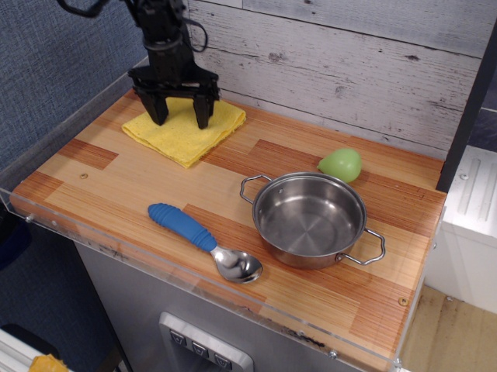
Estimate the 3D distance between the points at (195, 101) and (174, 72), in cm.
3.9
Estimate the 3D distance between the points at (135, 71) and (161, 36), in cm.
6.9
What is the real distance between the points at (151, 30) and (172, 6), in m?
0.034
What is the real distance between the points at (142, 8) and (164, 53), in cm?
4.8
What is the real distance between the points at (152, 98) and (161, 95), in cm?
2.2
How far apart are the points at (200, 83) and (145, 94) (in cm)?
6.5
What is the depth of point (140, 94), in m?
0.527
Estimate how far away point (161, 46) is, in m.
0.462
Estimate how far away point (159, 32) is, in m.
0.458
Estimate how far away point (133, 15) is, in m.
0.451
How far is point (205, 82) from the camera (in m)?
0.510
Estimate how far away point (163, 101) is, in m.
0.563
